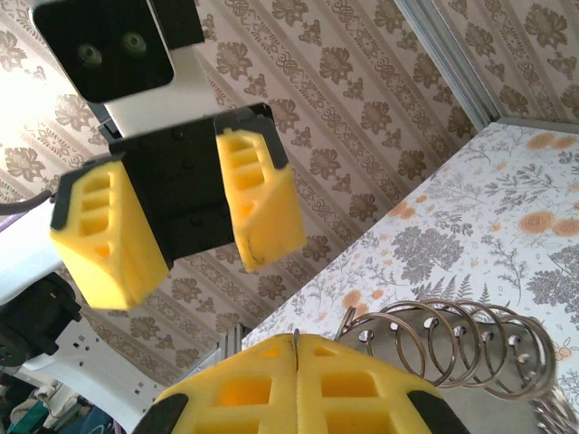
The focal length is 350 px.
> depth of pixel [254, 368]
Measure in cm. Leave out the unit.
7.2
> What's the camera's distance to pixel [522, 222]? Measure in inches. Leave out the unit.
19.1
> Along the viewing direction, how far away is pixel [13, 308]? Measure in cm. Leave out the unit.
35.3
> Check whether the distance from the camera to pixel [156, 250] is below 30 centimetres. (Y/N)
Y
